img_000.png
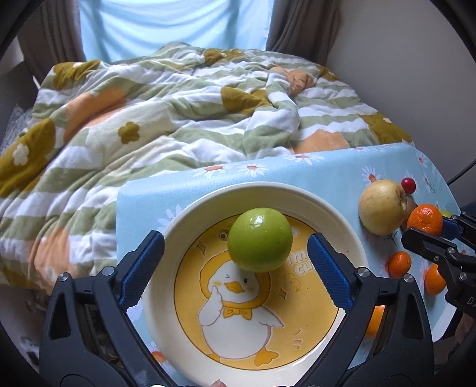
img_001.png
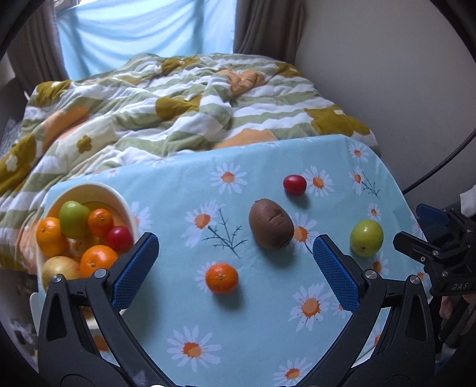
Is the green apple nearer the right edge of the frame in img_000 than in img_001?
No
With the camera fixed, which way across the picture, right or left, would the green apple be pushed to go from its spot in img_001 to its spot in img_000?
Left
